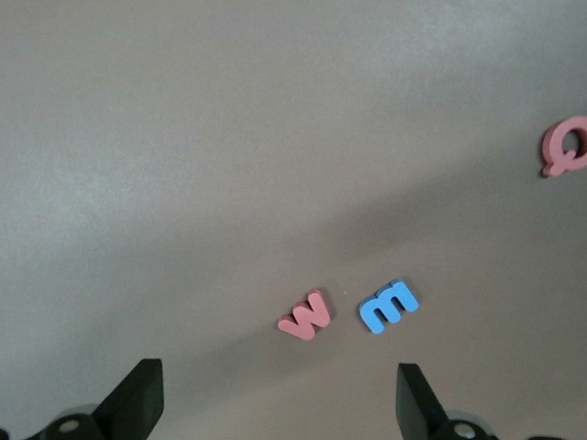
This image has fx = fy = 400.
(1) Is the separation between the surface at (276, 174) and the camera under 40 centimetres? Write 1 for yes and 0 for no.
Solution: 1
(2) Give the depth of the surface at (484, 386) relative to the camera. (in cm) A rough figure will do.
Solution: 28 centimetres
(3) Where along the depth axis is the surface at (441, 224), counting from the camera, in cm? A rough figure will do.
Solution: 26 centimetres
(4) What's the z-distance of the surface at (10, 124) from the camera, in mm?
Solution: 252 millimetres
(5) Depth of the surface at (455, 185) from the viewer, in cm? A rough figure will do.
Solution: 25 centimetres
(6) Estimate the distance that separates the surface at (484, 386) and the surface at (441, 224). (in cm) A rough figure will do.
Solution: 13 centimetres
